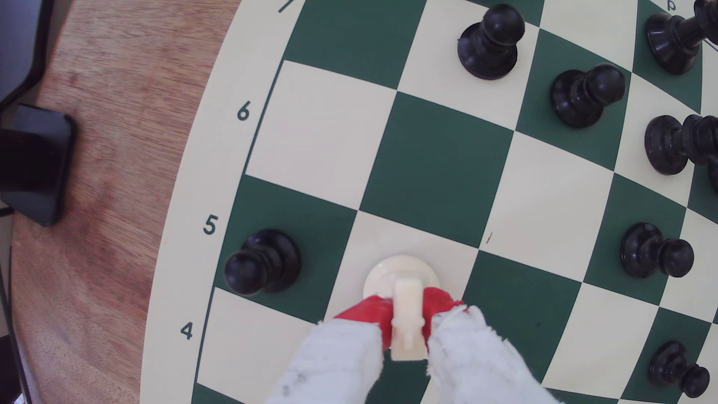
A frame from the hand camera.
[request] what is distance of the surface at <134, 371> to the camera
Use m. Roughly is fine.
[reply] About 0.14 meters.
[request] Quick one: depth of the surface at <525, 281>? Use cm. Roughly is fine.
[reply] About 13 centimeters.
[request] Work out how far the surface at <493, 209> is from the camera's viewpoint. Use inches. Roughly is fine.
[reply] About 5 inches.
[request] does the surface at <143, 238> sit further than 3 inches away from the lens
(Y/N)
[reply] Y.
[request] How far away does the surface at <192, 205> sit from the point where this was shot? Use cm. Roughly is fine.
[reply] About 14 centimeters.
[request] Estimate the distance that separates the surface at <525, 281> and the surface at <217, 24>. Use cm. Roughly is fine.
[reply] About 13 centimeters.
